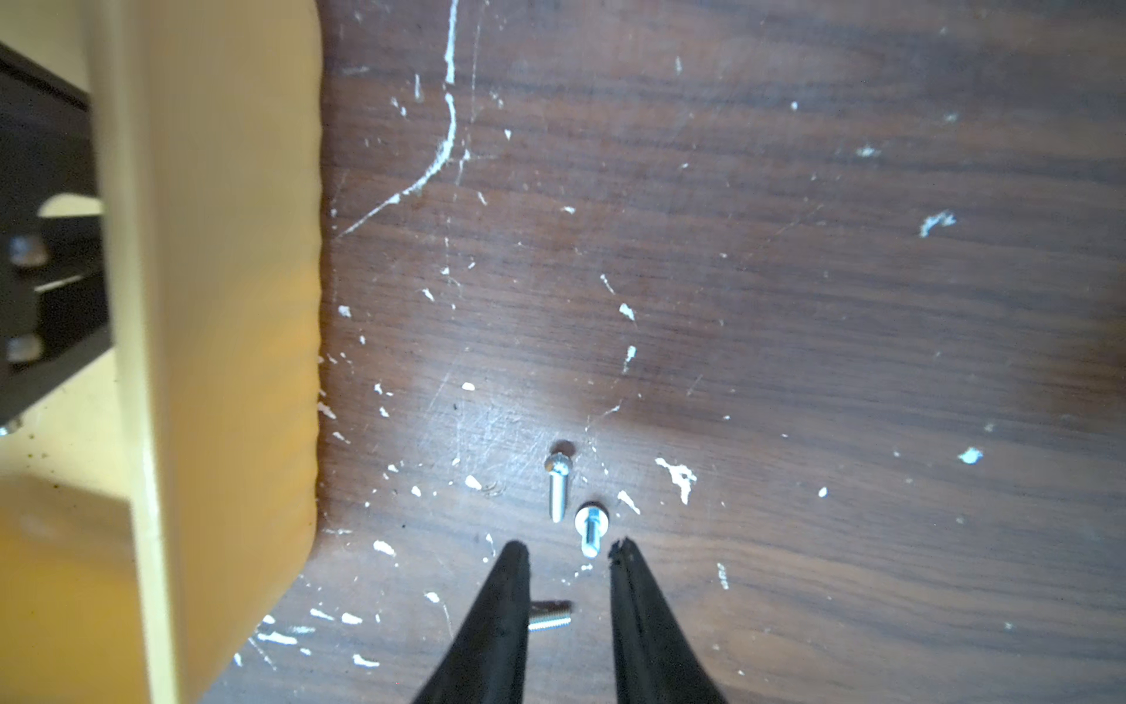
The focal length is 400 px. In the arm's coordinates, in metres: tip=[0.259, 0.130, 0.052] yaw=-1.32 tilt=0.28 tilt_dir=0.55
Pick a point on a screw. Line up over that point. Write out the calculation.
Screw: at (592, 521)
Spot straight below the gripper: (575, 471)
Gap right in the picture ≈ 0.006 m
Gap up in the picture ≈ -0.016 m
Picture right, in the arm's axes = (cos(yaw), sin(yaw)) = (cos(-1.32), sin(-1.32)) = (0.248, -0.969)
Picture up, in the arm's axes = (-sin(yaw), cos(yaw)) = (0.969, 0.248)
Move = gap right × picture right + gap up × picture up = 0.006 × (0.248, -0.969) + (-0.016) × (0.969, 0.248) = (-0.014, -0.010) m
Goal = tip + move = (0.259, 0.130) + (-0.014, -0.010) = (0.245, 0.120) m
Distance to move = √((-0.014)² + (-0.010)²) = 0.017 m
Lined up already (within 0.02 m)? 0.017 < 0.02, so yes
